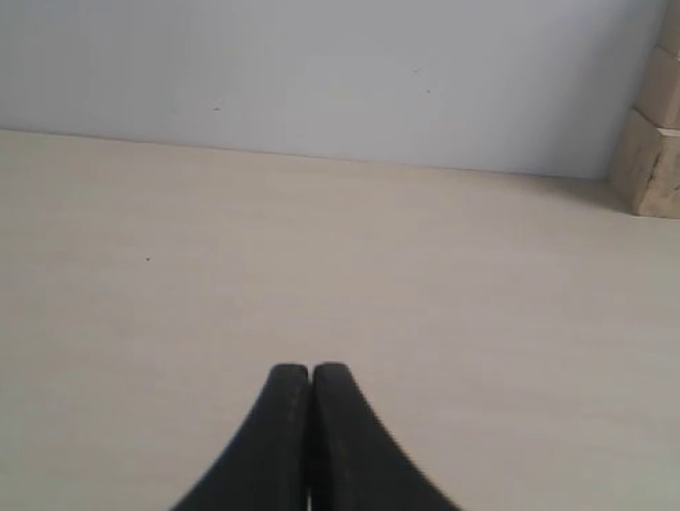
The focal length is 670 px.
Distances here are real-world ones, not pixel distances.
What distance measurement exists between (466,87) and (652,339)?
29.0cm

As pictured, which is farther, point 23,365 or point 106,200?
point 106,200

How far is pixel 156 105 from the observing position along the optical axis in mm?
655

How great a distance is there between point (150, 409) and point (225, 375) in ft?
0.157

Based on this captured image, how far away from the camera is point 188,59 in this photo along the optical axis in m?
0.630

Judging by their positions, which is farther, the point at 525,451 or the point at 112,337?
the point at 112,337

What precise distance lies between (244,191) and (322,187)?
73mm

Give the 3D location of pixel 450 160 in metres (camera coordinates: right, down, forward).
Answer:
(0.111, -0.097, 0.682)

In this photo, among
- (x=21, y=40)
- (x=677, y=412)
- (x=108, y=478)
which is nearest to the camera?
(x=108, y=478)

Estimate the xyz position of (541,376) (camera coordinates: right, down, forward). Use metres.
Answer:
(0.124, 0.075, 0.428)

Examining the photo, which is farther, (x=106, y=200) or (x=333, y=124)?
(x=333, y=124)

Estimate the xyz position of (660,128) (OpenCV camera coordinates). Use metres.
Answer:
(0.279, -0.111, 0.602)

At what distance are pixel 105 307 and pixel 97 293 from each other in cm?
1.6

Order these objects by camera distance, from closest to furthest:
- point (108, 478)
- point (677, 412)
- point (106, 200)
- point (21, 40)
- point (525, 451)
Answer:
point (108, 478), point (525, 451), point (677, 412), point (106, 200), point (21, 40)

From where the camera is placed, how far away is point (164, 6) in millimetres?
605

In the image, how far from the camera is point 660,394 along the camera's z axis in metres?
0.426

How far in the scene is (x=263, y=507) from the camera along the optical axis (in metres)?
0.074

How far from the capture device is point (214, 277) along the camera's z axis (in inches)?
19.01

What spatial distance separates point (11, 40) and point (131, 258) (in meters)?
0.293

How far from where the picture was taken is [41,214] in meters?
0.531

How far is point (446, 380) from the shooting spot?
0.415m

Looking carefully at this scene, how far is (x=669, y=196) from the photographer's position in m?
0.621

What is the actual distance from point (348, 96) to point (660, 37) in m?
0.283
